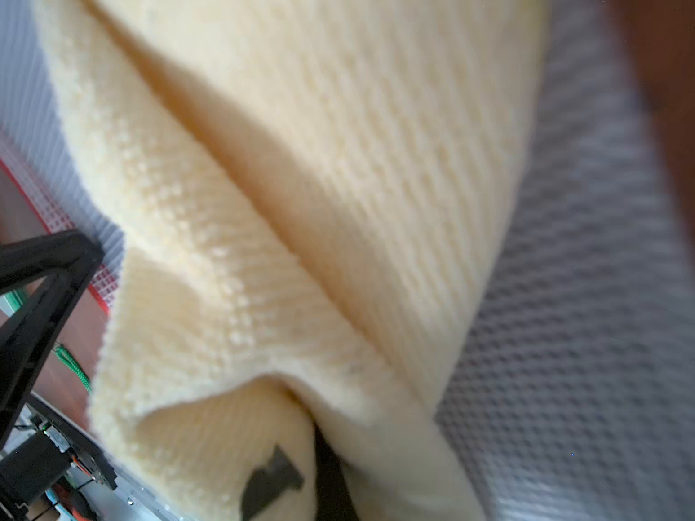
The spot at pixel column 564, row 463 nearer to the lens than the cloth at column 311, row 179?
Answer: no
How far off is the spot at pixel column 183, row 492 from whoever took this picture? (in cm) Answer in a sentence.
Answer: Looking through the camera, the spot at pixel column 183, row 492 is about 5.7 cm away.
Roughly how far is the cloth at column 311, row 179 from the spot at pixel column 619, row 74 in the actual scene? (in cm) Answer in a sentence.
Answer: distance from the cloth at column 311, row 179 to the spot at pixel column 619, row 74 is roughly 4.1 cm
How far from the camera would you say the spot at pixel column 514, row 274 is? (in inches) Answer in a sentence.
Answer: In camera coordinates, the spot at pixel column 514, row 274 has a depth of 2.2 in.
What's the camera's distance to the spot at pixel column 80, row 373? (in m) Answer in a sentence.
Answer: In this image, the depth of the spot at pixel column 80, row 373 is roughly 0.195 m.
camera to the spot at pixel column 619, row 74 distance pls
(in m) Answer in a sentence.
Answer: The distance between the lens and the spot at pixel column 619, row 74 is 0.042 m.
